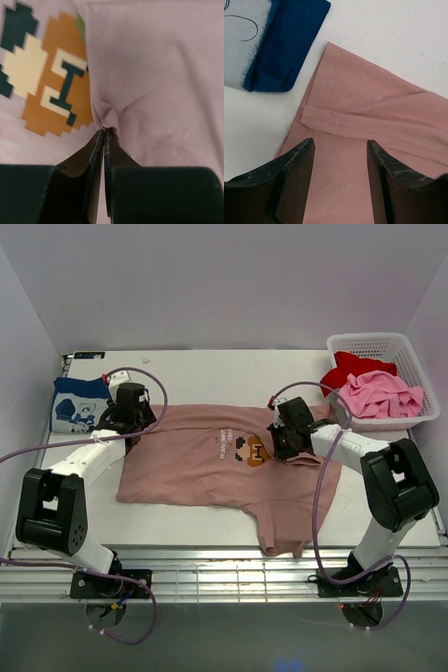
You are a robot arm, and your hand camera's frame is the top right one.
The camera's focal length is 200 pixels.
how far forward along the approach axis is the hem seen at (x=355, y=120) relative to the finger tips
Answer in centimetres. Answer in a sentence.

Projected onto the approach axis, the distance from the fingertips to the hem seen at (x=355, y=120) comes to 8.7 centimetres.

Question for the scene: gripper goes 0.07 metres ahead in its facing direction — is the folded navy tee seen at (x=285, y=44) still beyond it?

yes

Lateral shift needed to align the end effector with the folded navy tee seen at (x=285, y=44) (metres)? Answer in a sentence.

Relative to the jaws, the side-to-side position of the folded navy tee seen at (x=285, y=44) is 0.073 metres left.

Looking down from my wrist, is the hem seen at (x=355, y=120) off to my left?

no

